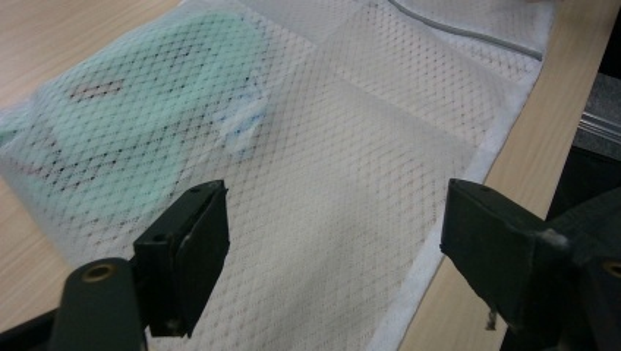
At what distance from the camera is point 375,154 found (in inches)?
8.10

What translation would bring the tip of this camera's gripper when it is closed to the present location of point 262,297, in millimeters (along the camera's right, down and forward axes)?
(-34, 54, 46)

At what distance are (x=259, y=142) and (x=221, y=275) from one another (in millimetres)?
87

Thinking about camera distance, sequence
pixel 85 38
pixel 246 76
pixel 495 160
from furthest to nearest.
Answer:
pixel 85 38 → pixel 246 76 → pixel 495 160

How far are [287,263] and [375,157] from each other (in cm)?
8.7

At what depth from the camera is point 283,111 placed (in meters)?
0.224

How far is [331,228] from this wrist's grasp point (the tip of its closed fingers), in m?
0.069

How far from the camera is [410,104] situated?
23.0 centimetres

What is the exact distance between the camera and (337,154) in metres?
0.206

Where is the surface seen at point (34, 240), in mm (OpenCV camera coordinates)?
(-155, 36, 176)

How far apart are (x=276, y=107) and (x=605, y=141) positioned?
144.5 centimetres

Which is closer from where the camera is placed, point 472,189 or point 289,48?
point 472,189

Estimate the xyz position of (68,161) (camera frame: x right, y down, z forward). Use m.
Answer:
(-0.155, -0.009, 0.202)

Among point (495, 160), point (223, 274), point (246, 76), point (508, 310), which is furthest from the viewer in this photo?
point (246, 76)

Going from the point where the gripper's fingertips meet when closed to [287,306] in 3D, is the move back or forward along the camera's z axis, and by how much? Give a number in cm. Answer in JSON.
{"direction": "forward", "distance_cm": 4.4}

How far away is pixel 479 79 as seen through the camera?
9.57 inches

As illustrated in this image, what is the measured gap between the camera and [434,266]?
168mm

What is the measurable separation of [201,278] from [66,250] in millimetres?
145

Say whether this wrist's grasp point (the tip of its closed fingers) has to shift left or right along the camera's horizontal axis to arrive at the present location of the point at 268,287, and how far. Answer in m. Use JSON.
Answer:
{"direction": "left", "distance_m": 0.031}

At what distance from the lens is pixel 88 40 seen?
0.273 metres

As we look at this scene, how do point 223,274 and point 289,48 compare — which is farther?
point 289,48

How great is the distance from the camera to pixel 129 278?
0.201 ft

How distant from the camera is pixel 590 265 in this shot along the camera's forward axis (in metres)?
0.063

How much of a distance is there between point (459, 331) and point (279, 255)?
9.6 cm

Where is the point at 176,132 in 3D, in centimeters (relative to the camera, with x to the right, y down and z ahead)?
(-8.9, -2.9, 21.0)

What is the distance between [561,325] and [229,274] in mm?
140

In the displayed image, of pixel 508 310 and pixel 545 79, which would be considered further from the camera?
pixel 545 79
